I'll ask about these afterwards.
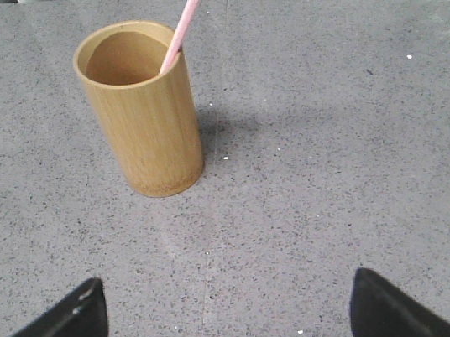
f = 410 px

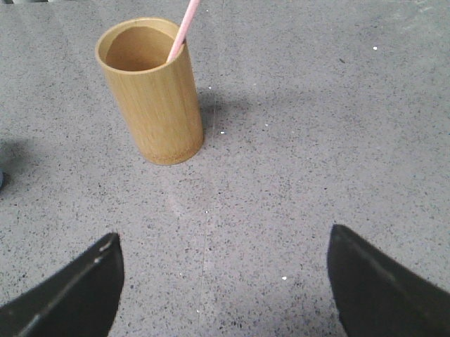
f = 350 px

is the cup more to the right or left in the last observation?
left
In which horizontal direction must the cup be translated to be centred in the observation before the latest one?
right
